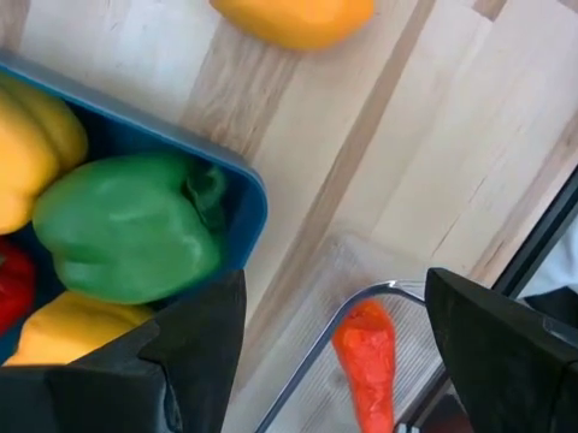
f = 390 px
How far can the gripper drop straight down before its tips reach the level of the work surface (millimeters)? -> roughly 137 mm
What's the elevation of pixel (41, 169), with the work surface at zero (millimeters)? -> roughly 59 mm
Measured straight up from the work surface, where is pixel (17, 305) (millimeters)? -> roughly 40 mm
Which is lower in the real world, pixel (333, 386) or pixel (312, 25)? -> pixel (333, 386)
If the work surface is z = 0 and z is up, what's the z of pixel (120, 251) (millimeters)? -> roughly 71 mm
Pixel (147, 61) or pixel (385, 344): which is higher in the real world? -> pixel (385, 344)
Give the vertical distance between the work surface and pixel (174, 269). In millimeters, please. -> roughly 70 mm
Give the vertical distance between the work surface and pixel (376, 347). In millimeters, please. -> roughly 32 mm
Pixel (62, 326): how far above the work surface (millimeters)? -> roughly 56 mm
